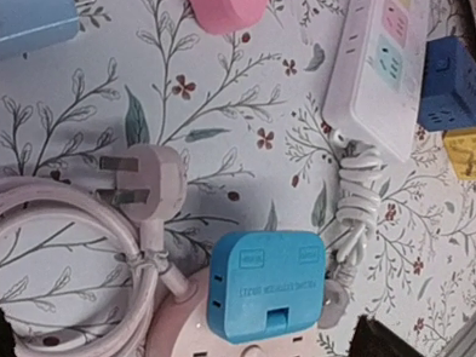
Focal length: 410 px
Operator: The white power strip socket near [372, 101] is not as close as the blue cube plug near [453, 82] to which side edge of the photo, right or left?
Robot: right
Operator: If the white power strip socket had been mistakenly moved to exactly where the blue cube plug is, which way would it need to go back in the image, right or left?
Robot: left
